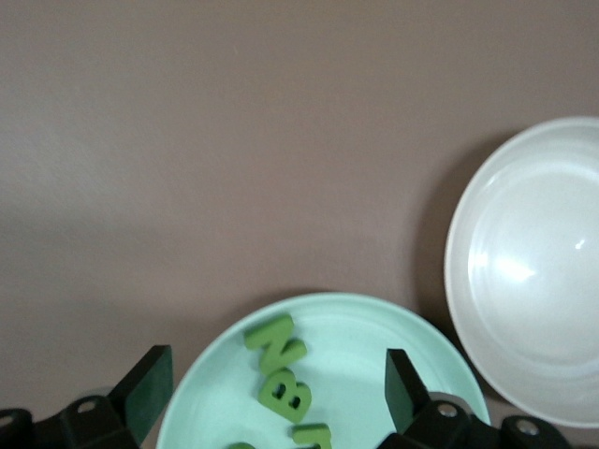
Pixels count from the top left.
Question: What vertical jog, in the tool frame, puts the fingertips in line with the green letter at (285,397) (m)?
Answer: Move the gripper 0.041 m down.

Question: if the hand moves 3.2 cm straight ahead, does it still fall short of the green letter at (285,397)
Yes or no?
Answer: Yes.

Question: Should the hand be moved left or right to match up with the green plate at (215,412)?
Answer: My answer: left.

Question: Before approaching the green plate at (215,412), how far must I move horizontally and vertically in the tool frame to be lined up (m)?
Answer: You'd move 0.041 m left and 0.051 m down.

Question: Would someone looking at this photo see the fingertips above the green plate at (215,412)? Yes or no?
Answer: Yes.

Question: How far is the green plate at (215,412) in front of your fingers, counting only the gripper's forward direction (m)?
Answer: 0.046 m or so.

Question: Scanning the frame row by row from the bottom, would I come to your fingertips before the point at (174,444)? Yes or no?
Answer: No.

